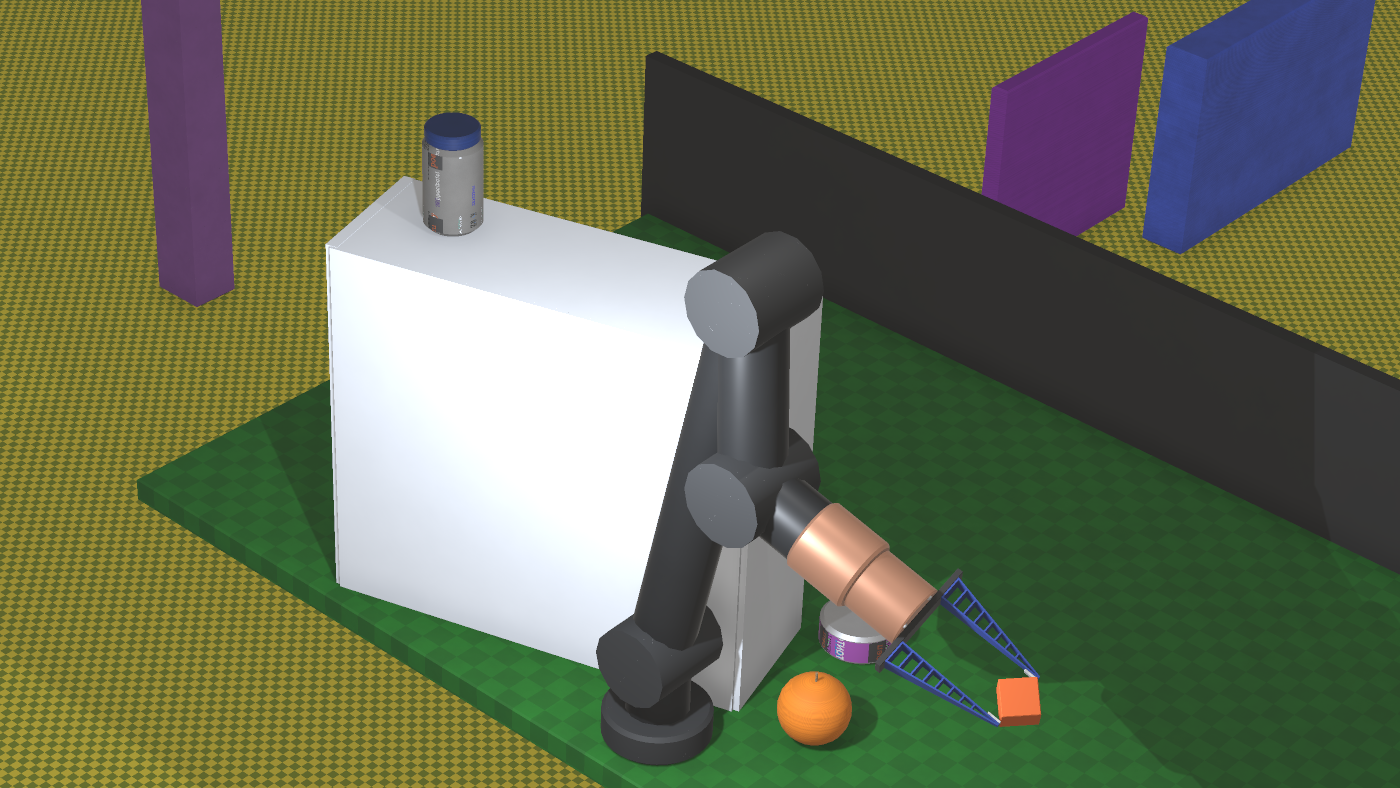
Find the depth of the cube located at column 1018, row 701. Report lengths in m.
2.84 meters
Tell me how far it is between the spot at pixel column 721, row 449 and the spot at pixel column 602, row 590. Report lengths in m.
0.38 meters
Say the depth of the jar located at column 453, row 174. Report lengths in m.
3.15 meters
Which sits further from the lens, the spot at pixel column 89, row 513 or the spot at pixel column 1236, row 689?
the spot at pixel column 89, row 513
How far away does the spot at pixel column 58, row 615 sit from the point where this was shot? Report lengths in m.
4.79 meters
What distance separates the cube located at column 1018, row 701 from the jar located at column 453, row 174? Report lengths in m.
0.78 meters
